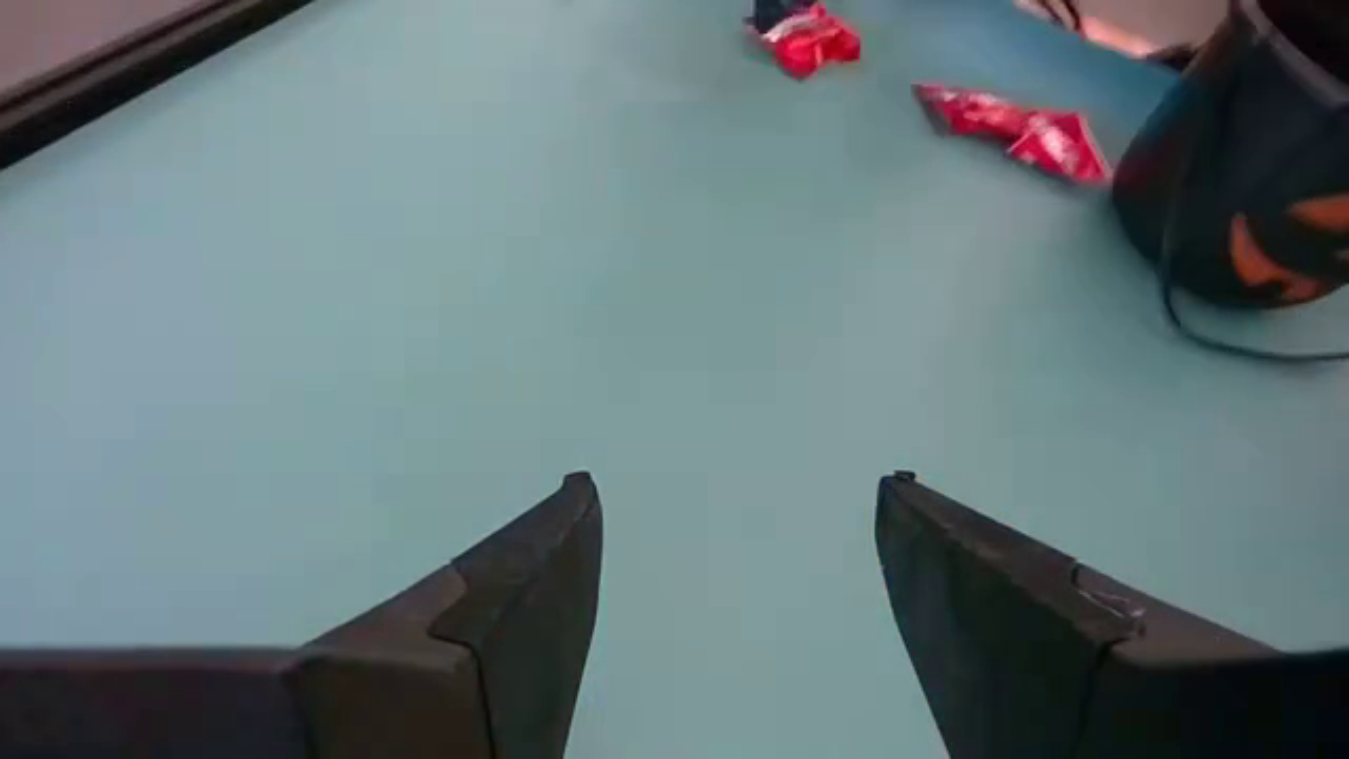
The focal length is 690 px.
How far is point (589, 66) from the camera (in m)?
0.431
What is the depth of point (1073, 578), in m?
0.071
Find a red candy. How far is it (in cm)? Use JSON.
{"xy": [1046, 138], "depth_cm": 47.3}
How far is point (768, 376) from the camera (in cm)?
32.5
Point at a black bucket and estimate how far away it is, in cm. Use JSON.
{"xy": [1234, 167], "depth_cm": 37.3}
